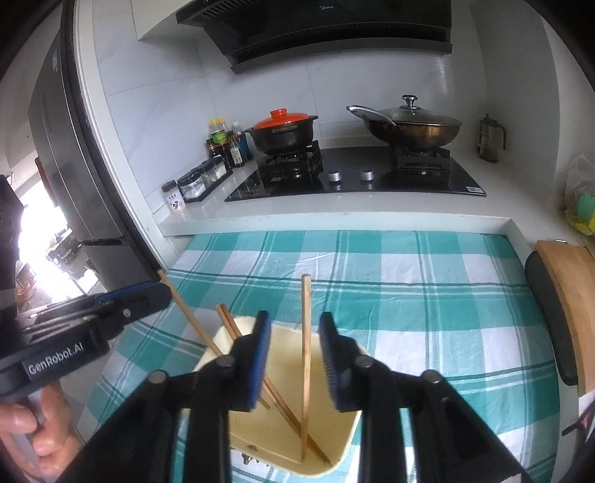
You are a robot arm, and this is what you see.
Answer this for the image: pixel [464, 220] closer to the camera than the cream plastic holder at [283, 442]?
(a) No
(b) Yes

a

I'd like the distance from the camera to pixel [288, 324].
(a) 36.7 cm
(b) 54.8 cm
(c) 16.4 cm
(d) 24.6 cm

a

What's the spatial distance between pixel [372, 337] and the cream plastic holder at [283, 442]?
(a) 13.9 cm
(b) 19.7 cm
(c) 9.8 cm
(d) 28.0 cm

b

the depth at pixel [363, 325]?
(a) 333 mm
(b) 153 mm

a

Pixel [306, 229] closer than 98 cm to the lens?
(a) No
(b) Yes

b

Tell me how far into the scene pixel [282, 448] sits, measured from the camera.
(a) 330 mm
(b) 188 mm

b

